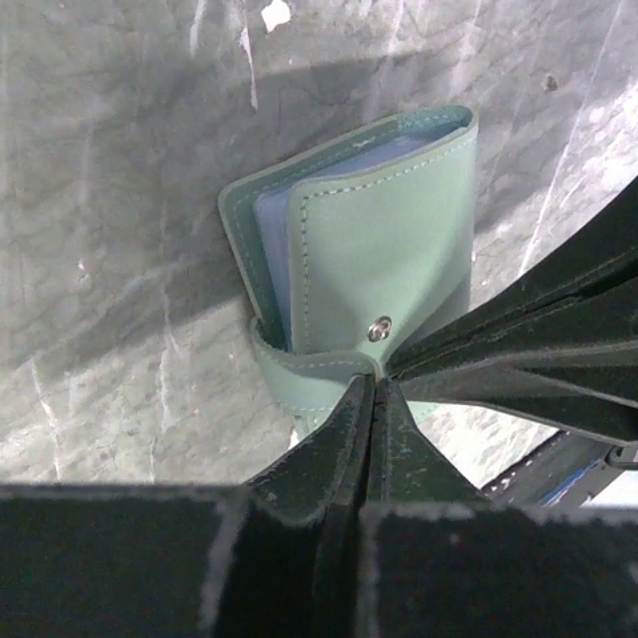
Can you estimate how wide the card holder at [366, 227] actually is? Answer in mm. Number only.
69
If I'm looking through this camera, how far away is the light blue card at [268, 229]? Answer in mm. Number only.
147
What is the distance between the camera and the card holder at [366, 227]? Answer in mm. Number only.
142
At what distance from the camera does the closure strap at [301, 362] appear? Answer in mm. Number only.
152
